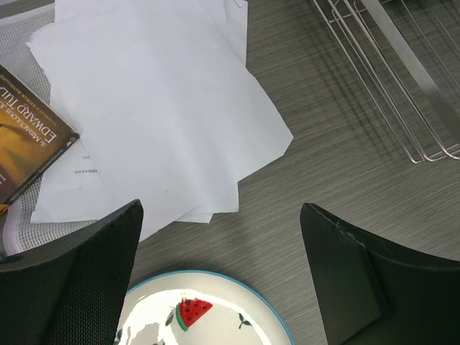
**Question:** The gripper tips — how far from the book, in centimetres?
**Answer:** 25.8 cm.

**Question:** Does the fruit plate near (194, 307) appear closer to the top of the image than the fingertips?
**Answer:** No.

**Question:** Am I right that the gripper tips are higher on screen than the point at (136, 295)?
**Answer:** Yes.

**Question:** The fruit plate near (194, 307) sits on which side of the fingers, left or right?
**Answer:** Left.

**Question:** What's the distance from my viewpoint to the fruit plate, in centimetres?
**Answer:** 27.5 cm.

